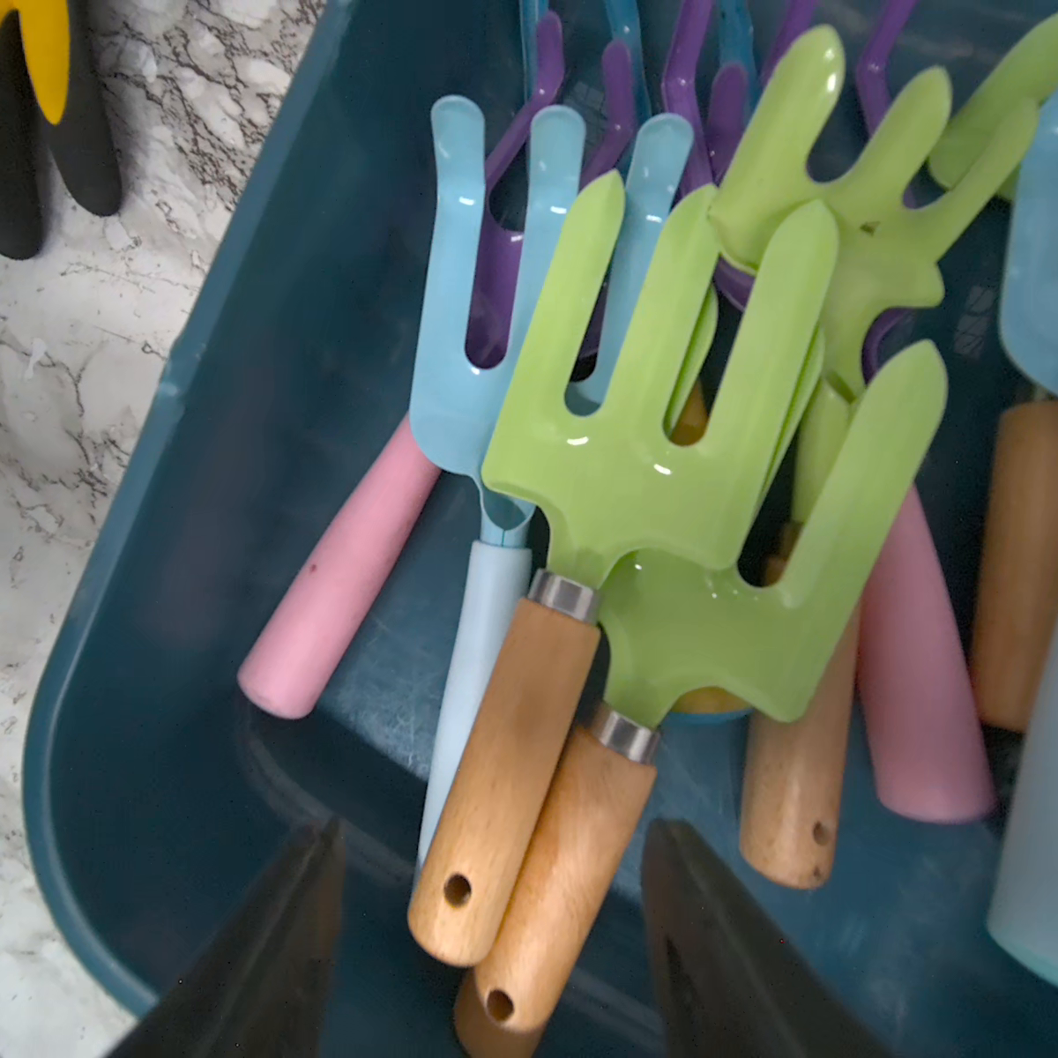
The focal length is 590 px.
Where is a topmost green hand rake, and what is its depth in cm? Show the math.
Pixel: (622, 490)
Endpoints: (458, 964), (714, 233)
Apparent size = sqrt((714 - 458)^2 + (964 - 233)^2) = 775 px
True size: about 17.9 cm
Distance = focal length * true size / apparent size = 590 * 17.9 / 775 = 13.6 cm
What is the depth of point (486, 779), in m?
0.146
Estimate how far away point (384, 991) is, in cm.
15.3
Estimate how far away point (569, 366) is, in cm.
15.3
